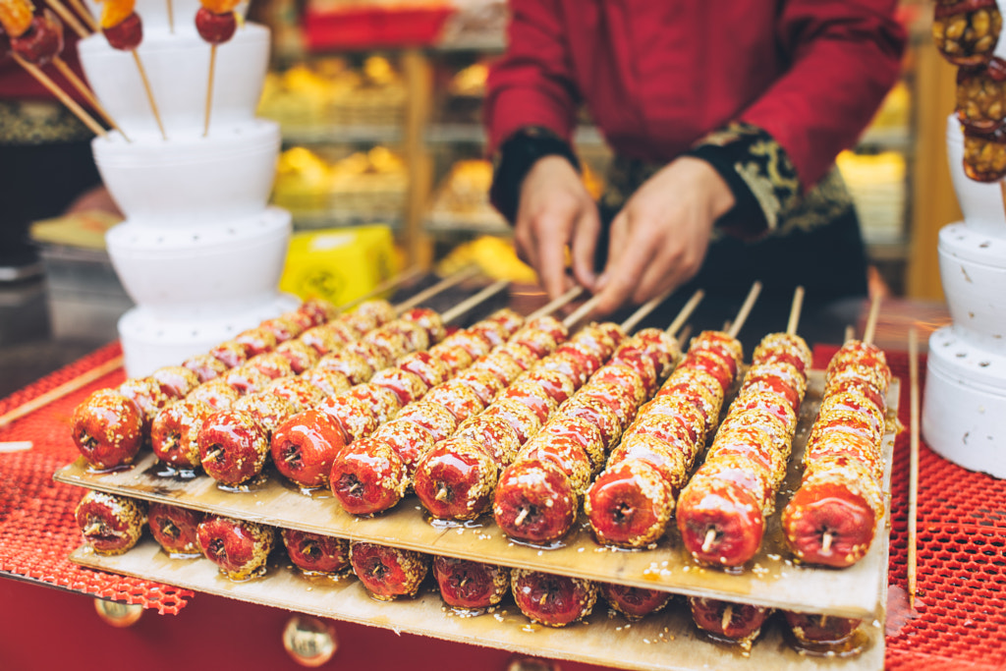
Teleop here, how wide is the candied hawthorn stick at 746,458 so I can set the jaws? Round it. ~4 cm
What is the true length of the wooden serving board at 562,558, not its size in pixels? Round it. ~39 cm
